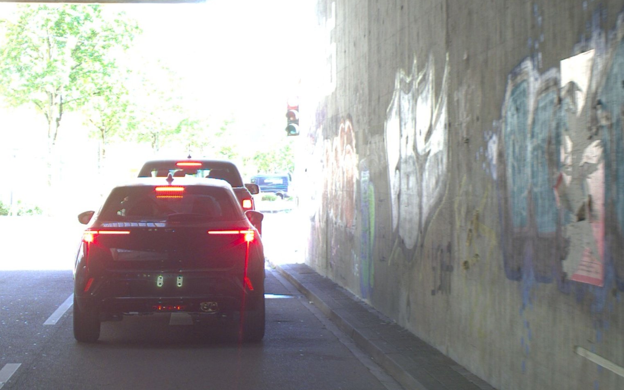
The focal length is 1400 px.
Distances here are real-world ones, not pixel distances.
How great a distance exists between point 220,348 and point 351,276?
243 inches

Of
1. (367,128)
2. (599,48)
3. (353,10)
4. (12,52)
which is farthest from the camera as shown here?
(12,52)

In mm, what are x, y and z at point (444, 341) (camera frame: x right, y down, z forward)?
(1119, 1224, 11791)

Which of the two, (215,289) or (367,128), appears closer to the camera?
(215,289)

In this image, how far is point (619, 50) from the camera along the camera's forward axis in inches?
273

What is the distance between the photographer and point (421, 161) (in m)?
12.9

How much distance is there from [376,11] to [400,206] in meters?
2.74

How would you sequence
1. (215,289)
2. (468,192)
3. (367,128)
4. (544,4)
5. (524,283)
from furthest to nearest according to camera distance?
(367,128) > (215,289) > (468,192) > (524,283) > (544,4)

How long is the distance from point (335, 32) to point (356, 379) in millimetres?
10491

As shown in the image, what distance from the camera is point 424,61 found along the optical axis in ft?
42.1

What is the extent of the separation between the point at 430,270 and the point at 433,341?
2.06 ft

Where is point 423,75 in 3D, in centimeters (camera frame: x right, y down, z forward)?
(102, -109, 1282)

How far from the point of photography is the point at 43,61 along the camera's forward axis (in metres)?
62.7

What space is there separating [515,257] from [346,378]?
2237 millimetres

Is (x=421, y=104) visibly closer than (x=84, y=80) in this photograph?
Yes

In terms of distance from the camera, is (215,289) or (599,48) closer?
(599,48)

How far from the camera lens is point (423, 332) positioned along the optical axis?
42.3ft

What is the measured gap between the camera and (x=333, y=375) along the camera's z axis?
36.2 ft

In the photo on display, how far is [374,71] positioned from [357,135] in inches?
79.0

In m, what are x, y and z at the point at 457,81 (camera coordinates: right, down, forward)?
(1.16, -0.90, 11.22)

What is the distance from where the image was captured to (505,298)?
9.46m

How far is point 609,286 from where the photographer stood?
23.4 ft

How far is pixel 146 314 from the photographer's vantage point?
1283 cm
